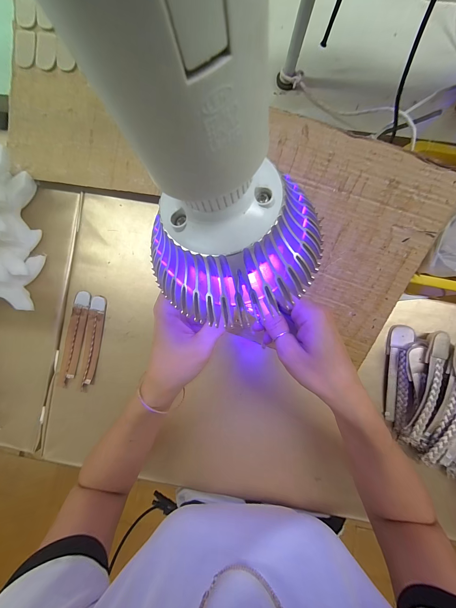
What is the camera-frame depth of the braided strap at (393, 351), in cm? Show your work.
Edges: (405, 325), (392, 427)
Real span across the view ≈ 15.2 cm
Apparent span = √((405 - 392)² + (427 - 325)²) = 103 px
Focal length ≈ 230 px
Depth = focal length × real span / apparent span = 230 × 15.2 / 103 = 33.9 cm
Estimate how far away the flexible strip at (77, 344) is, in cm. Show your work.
Edges: (84, 290), (65, 385)
Real span across the view ≈ 15.5 cm
Apparent span = √((84 - 65)² + (385 - 290)²) = 97 px
Depth = focal length × real span / apparent span = 230 × 15.5 / 97 = 36.8 cm
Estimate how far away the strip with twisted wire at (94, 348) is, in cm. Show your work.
Edges: (100, 296), (85, 387)
Real span across the view ≈ 14.8 cm
Apparent span = √((100 - 85)² + (387 - 296)²) = 92 px
Depth = focal length × real span / apparent span = 230 × 14.8 / 92 = 37.0 cm
